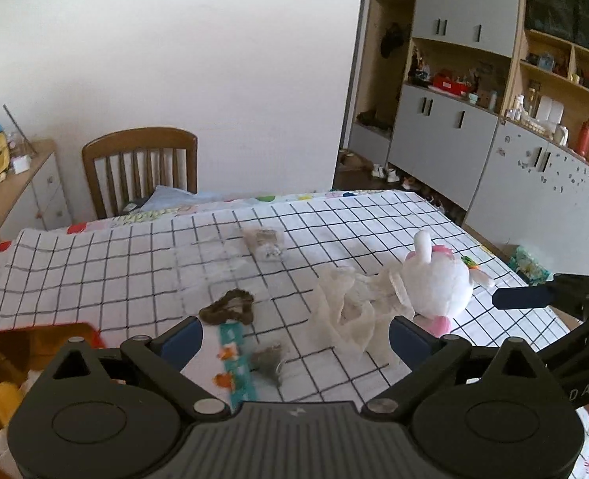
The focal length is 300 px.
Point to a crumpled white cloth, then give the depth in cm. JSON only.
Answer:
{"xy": [347, 309], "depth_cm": 34.3}

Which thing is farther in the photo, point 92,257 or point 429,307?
point 92,257

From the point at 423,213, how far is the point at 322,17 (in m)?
0.962

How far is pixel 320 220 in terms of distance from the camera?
546mm

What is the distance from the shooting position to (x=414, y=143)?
2.324 metres

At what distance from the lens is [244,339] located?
317 mm

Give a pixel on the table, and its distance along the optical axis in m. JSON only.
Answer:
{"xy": [134, 258], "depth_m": 0.403}

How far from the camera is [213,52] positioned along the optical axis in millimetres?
910

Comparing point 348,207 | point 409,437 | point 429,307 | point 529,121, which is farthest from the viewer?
point 529,121

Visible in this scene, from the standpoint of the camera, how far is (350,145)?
309.7 cm

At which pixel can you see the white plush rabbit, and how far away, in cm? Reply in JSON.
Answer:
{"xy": [438, 286], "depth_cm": 33.1}

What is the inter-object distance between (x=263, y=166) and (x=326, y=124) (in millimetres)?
358

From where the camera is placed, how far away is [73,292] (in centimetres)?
32.7

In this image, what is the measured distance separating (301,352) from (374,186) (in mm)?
2412

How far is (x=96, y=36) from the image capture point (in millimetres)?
659

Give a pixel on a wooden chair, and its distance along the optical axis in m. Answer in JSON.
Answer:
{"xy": [140, 167], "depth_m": 0.991}

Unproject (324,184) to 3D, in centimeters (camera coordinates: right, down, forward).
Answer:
(15.7, -28.5, 151.2)

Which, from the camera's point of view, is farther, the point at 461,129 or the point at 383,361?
the point at 461,129

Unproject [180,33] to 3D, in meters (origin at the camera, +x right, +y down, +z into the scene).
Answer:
(-0.408, -0.741, 0.810)

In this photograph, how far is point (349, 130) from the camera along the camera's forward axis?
301.6cm

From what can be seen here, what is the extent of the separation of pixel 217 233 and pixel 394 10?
10.452ft
